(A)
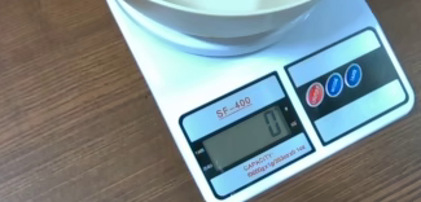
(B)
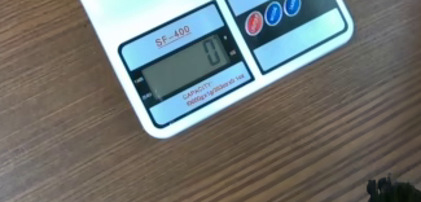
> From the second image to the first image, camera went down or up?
up
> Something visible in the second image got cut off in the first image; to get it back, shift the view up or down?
down
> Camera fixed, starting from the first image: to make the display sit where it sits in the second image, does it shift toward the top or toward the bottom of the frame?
toward the top
